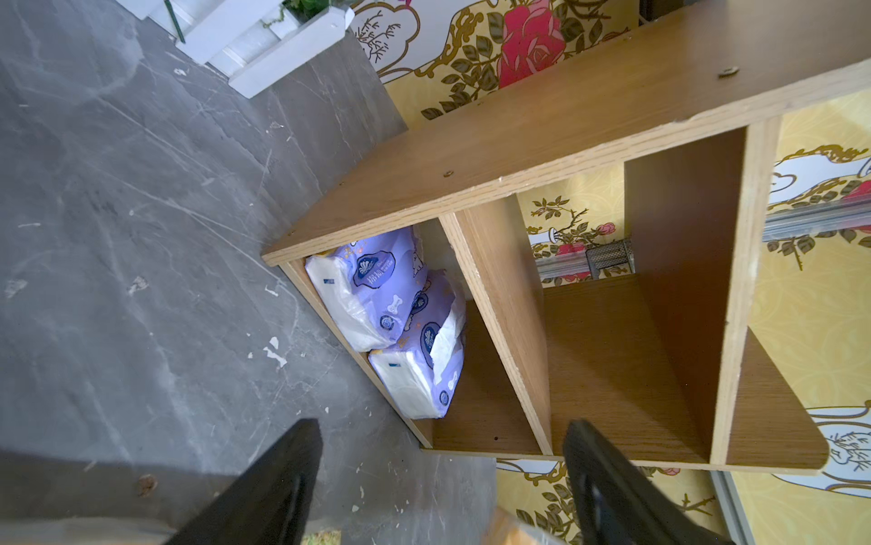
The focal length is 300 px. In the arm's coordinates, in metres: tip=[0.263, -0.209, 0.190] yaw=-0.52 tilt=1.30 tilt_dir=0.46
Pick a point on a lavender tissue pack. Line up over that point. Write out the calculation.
Lavender tissue pack: pixel (367, 277)
Where the gripper would land: (137, 433)
Gap right in the image ≈ 0.097 m
Gap up in the image ≈ 0.114 m
Image right, in the arm's axes = (cos(yaw), sin(yaw)) = (cos(-0.52), sin(-0.52)) = (0.868, -0.497)
Image up, in the arm's axes = (-sin(yaw), cos(yaw)) = (0.497, 0.868)
Move = gap right · image right + gap up · image up = 0.097 · (0.868, -0.497) + 0.114 · (0.497, 0.868) = (0.141, 0.051) m
New position = tip + move = (0.263, -0.209) + (0.141, 0.051) = (0.404, -0.158) m
Distance to move = √(0.141² + 0.051²) = 0.150 m
Lined up already (within 0.02 m)? 0.150 ≥ 0.02, so no
